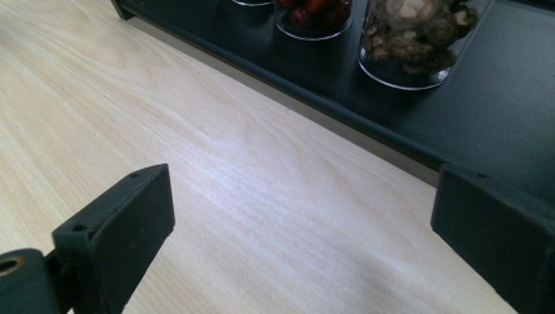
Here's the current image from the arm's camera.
From the viewpoint of this photo, the point at (x=516, y=206) is 0.067 m away.
The point at (x=516, y=206) lies at a distance from the brown-filled jar @ (x=415, y=39) of about 0.120 m.
From the viewpoint of this photo, the brown-filled jar @ (x=415, y=39) is 0.157 m away.
From the look of it, the point at (x=375, y=175) is 0.160 m from the camera.
The direct distance between the point at (x=274, y=185) and the point at (x=231, y=90) works out to 0.083 m.
The straight-line distance between the point at (x=375, y=175) and the point at (x=206, y=246) is 0.098 m.
Depth comparison of the point at (x=191, y=123) and the point at (x=206, y=246): the farther is the point at (x=191, y=123).
From where the picture was taken, the point at (x=274, y=185) is about 0.160 m away.
